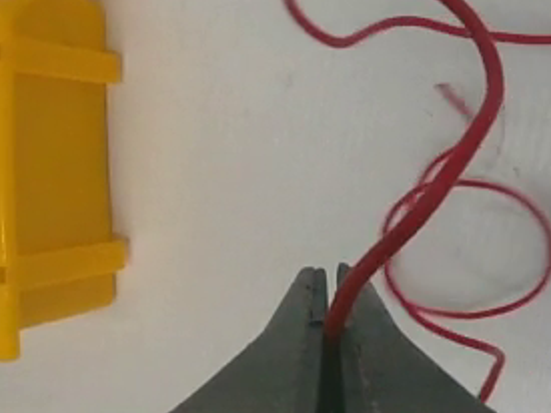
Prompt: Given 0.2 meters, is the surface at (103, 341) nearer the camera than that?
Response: Nope

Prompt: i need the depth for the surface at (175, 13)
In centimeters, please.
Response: Close to 36.7 centimeters.

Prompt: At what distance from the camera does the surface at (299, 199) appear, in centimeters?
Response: I'd estimate 34.4 centimeters.

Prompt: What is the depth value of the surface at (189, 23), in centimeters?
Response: It's roughly 36.4 centimeters from the lens.

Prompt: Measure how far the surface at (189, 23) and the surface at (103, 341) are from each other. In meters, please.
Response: Straight line: 0.162 meters.

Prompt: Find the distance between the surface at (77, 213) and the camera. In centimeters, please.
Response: The depth is 36.3 centimeters.

